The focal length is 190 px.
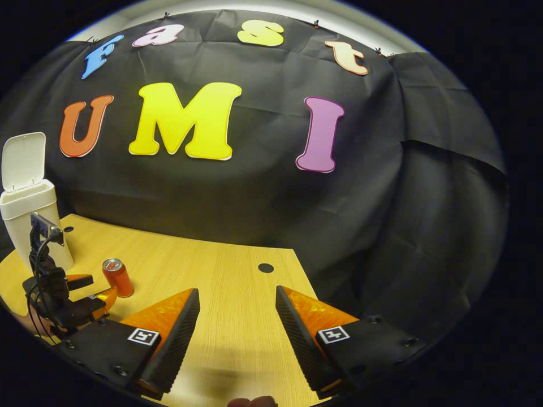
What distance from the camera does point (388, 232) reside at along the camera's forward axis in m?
0.666

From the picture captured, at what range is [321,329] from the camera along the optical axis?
7.7cm

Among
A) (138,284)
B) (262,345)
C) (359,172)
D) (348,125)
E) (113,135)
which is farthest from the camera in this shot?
(359,172)

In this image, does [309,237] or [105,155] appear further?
[309,237]

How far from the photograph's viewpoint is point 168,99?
42.4cm

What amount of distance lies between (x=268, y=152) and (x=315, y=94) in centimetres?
31.9

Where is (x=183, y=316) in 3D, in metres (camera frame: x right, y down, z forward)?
(-0.052, 0.083, 0.084)

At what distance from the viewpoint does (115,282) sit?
0.837 ft

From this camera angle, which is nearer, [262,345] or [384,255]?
[262,345]

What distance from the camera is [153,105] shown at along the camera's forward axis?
0.416 m

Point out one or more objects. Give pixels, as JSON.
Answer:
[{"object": "bin", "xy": [28, 212]}]

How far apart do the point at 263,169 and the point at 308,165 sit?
6.10 inches

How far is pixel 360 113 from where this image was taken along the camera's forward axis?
1.899 feet

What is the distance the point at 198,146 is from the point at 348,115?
1.816 ft

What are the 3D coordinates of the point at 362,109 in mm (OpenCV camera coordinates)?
(393, -425, 577)

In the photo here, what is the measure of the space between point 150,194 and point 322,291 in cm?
99.1

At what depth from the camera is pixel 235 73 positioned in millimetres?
456

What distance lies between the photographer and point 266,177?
22.94 inches
